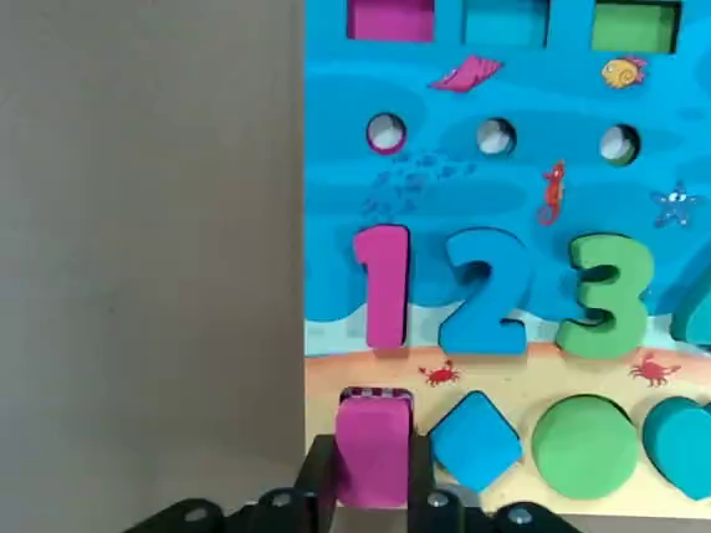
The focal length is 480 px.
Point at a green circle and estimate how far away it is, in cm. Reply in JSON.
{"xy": [586, 447], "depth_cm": 15.4}
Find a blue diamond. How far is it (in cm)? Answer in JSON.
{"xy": [472, 436], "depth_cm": 15.4}
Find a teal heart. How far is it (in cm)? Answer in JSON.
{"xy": [704, 441], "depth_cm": 15.3}
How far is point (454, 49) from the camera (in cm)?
13.5
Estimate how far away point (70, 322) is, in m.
0.16
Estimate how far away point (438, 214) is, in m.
0.14
